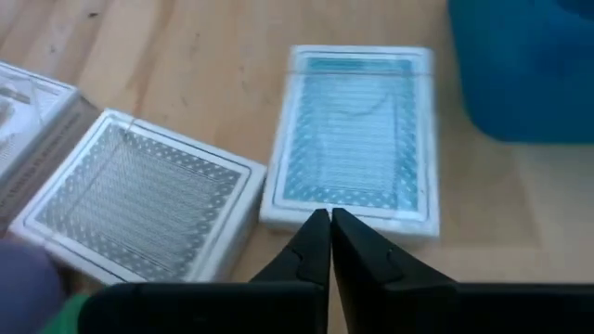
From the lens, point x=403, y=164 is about 11.8 cm away.
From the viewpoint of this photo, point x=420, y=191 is 11.2 cm away.
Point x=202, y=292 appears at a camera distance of 3.4 cm.
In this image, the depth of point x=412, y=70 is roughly 13.8 cm.
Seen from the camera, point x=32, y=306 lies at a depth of 10.3 cm.
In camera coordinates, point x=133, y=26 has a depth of 20.4 cm.
